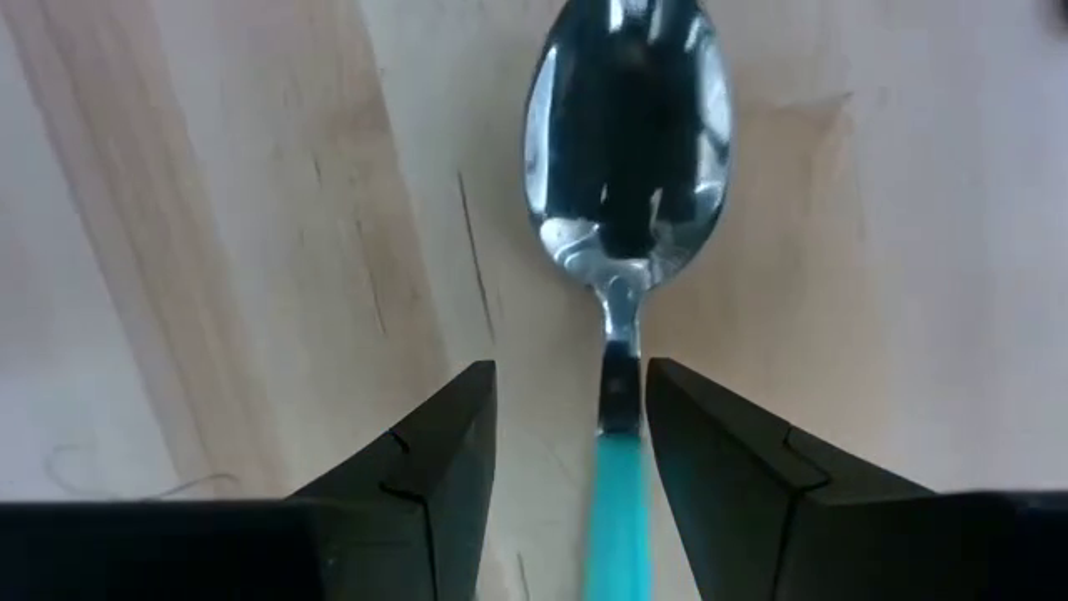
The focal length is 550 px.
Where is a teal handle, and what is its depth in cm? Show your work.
Pixel: (618, 553)
Edge pixels: (589, 516), (646, 516)
Apparent size = 646 − 589 = 57 px
Actual size ≈ 1.1 cm
Depth = focal length × actual size / apparent size = 550 × 1.1 / 57 = 10.6 cm
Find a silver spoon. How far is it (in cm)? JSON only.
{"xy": [628, 102], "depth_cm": 9.2}
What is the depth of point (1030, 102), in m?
0.102
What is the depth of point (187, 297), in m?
0.122
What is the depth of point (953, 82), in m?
0.103
